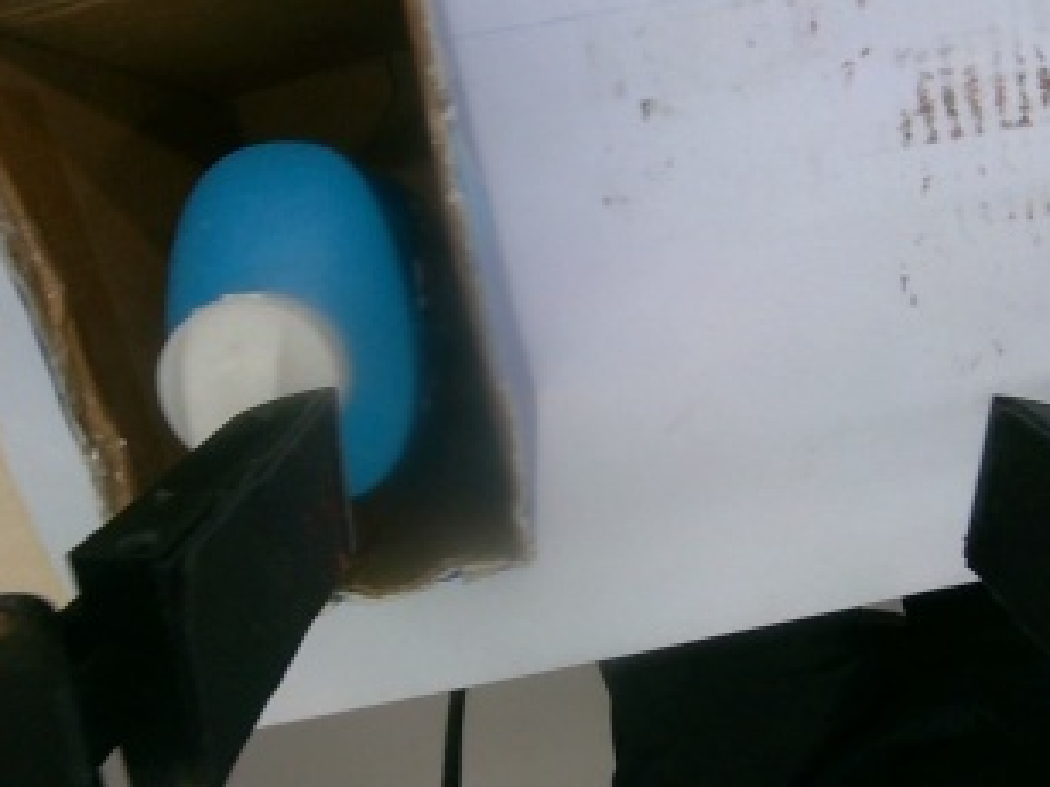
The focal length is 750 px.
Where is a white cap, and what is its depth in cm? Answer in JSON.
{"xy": [258, 350], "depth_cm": 13.3}
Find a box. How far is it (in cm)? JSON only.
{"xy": [114, 70], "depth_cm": 21.1}
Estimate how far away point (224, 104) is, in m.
0.29
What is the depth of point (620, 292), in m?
0.34
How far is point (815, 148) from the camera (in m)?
0.33
